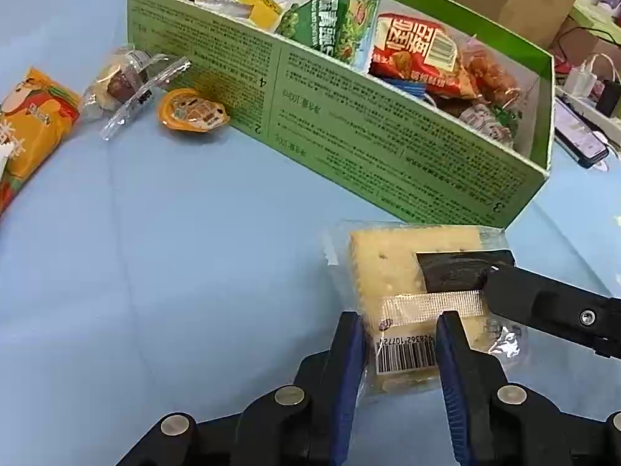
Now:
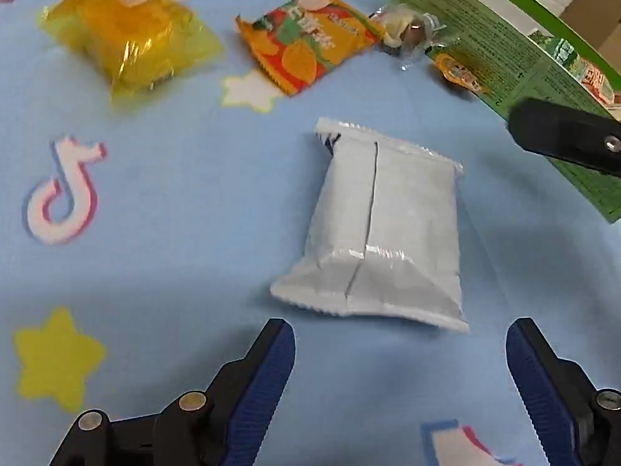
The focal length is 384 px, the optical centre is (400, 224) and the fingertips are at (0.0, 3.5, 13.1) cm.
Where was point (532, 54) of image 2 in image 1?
[263, 47]
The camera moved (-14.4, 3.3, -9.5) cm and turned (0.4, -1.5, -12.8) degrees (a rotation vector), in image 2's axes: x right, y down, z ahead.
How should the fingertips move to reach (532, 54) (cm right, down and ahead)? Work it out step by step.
In image 1: (263, 47)
Lens distortion: too large to triangulate
Depth ~ 26.2 cm
Right of the camera ~ 10.2 cm
Down from the camera ~ -13.1 cm
Offset = (right, down, depth) - fingertips = (10.2, -13.1, 26.2) - (0.0, 3.5, 13.1) = (10.2, -16.6, 13.1) cm
Between the fingers? no
